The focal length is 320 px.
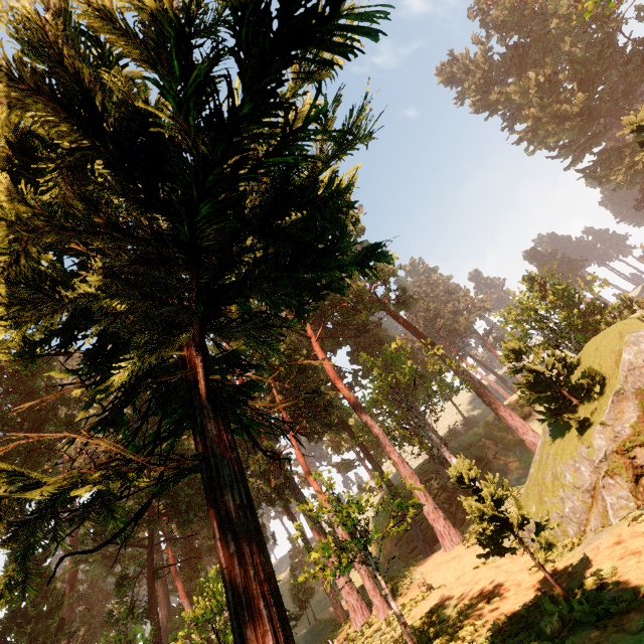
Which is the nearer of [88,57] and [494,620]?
[88,57]

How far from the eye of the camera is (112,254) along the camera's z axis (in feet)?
6.53

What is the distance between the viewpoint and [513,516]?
8.26m

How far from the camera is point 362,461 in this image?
58.0 m

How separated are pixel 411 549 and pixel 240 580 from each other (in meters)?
42.1

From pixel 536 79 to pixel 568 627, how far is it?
75153mm

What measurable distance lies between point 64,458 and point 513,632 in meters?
57.4

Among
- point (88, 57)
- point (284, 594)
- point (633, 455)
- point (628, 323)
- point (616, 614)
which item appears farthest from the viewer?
point (284, 594)

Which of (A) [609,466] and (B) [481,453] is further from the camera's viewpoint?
(B) [481,453]

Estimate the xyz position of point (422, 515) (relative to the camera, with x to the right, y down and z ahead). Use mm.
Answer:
(11369, 21995, 36562)

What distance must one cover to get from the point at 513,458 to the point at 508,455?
2.72ft

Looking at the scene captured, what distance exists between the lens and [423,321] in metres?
66.3

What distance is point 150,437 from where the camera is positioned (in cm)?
521

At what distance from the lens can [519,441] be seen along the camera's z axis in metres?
41.0

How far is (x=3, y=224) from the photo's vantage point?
146cm

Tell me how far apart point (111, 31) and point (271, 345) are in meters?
2.09

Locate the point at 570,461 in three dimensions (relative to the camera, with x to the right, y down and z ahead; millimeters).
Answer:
(8841, 4967, 11477)

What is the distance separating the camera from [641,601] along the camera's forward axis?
17.8 feet

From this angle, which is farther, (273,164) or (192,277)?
(192,277)

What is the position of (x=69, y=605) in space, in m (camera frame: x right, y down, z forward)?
(-33.20, 37.30, 42.41)

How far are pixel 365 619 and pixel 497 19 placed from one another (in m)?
89.4

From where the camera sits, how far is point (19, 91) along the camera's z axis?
4.34ft

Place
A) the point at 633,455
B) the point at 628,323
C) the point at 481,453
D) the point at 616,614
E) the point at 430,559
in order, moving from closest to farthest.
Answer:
the point at 616,614, the point at 633,455, the point at 628,323, the point at 430,559, the point at 481,453
